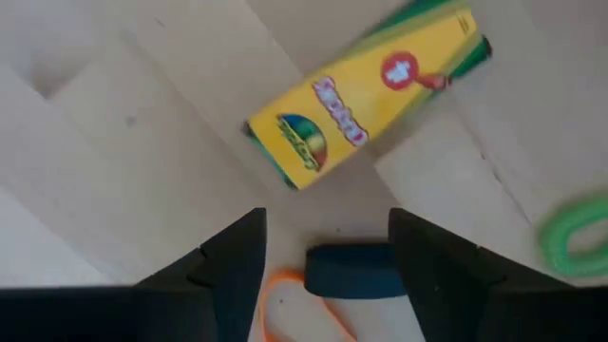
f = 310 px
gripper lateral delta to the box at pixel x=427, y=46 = 0.04 meters right
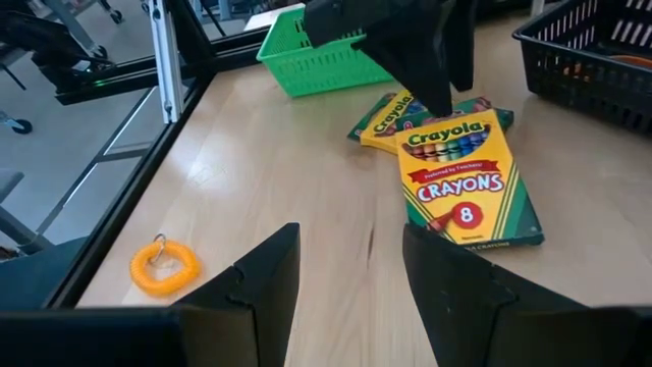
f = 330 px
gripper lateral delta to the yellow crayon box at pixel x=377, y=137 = 0.03 meters right
